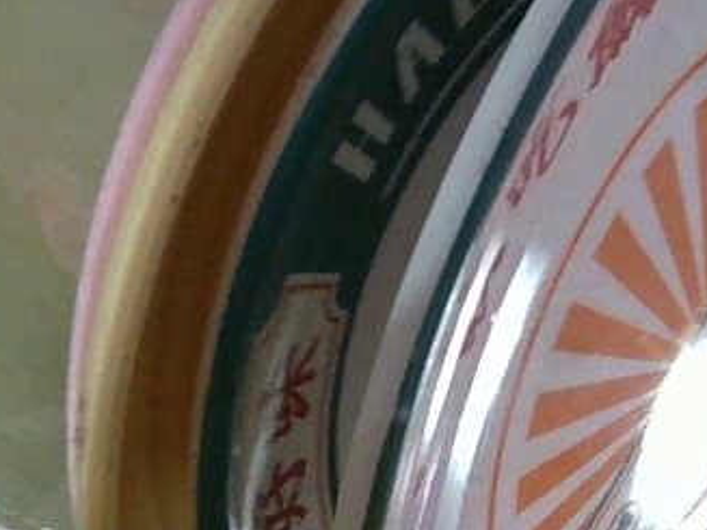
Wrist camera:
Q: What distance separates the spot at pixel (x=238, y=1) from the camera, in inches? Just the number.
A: 2.9
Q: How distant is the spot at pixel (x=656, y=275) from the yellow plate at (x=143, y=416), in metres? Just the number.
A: 0.078
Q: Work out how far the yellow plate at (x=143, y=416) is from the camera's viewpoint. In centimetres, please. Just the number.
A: 8.1
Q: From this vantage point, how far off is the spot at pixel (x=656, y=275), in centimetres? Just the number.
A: 12.4
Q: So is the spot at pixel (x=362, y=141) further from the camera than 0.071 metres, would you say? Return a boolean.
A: true
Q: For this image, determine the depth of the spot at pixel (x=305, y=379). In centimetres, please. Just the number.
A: 9.9
